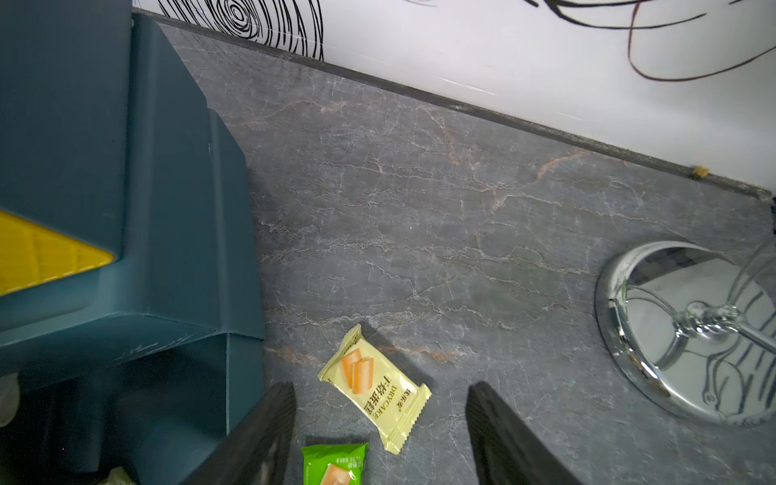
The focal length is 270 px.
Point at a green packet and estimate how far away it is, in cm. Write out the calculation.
Position in the image: (332, 462)
Edges: (304, 466), (363, 463)
Size in pixels = √((363 - 304)² + (466 - 463)²) = 59 px
Physical size ≈ 4.5 cm
Depth = focal length · physical size / size in pixels = 270 · 4.5 / 59 = 20.6 cm
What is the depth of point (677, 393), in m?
0.22
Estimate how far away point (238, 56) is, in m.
0.40
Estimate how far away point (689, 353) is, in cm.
22.6
